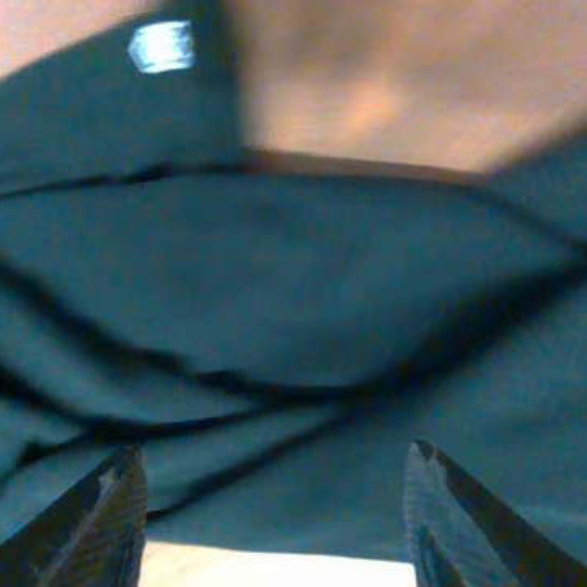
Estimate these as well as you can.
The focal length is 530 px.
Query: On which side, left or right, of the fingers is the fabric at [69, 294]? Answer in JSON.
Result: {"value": "left"}
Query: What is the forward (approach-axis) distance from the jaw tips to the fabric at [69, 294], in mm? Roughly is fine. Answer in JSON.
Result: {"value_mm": 153}
